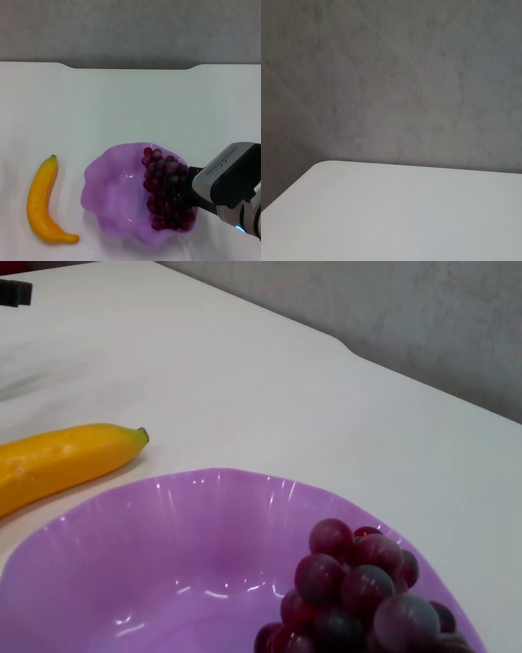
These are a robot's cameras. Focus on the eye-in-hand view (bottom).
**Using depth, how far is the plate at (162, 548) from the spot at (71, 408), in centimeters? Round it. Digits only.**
21

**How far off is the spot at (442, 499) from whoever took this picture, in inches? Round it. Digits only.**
16

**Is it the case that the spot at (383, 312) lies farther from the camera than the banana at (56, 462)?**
Yep.

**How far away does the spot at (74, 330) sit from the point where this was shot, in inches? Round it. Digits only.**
23

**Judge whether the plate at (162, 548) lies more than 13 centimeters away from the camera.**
Yep.

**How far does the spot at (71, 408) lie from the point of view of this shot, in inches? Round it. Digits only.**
17

